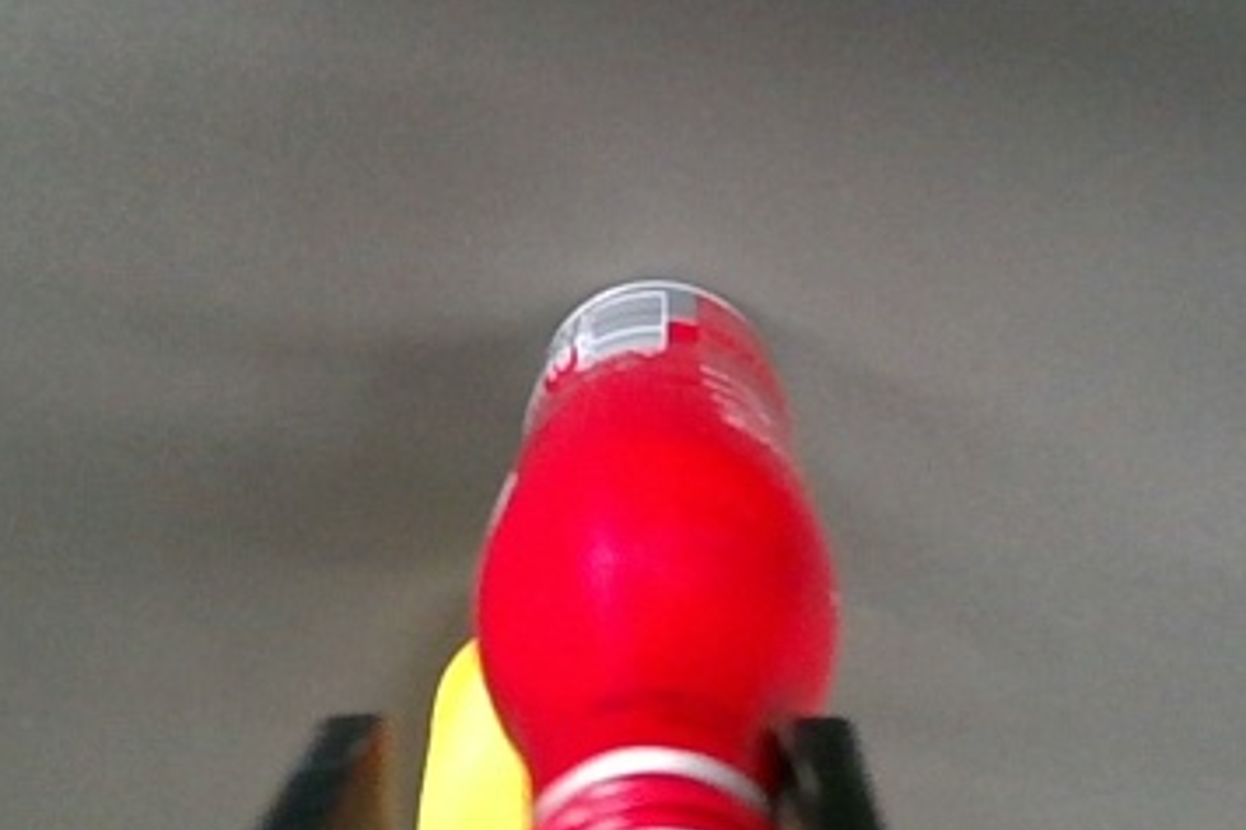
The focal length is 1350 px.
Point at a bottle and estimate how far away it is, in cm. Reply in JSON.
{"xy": [652, 572], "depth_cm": 15.8}
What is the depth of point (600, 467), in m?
0.17
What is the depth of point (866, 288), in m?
0.29
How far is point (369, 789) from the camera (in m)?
0.17
